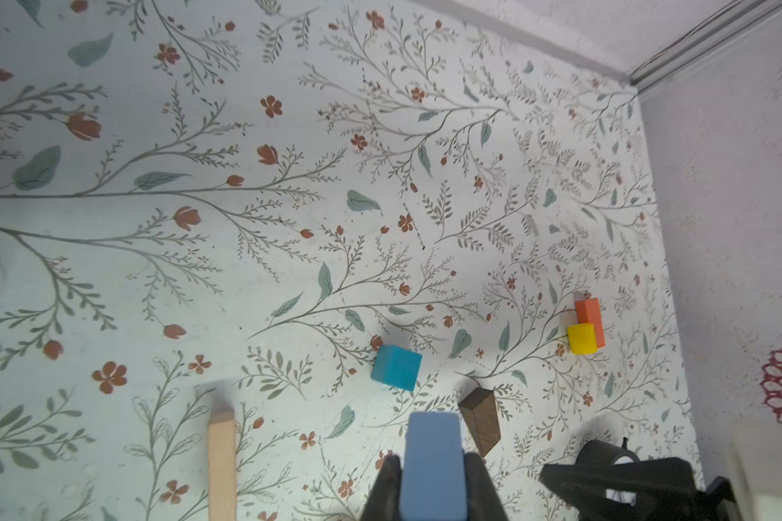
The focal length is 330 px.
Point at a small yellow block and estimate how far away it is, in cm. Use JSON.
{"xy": [582, 335], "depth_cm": 40.6}
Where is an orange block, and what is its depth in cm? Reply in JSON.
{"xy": [588, 307], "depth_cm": 42.6}
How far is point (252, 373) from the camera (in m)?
0.244
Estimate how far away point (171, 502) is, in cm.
21.4
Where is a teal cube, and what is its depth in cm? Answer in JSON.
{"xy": [395, 370], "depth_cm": 26.9}
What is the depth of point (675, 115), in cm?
59.6
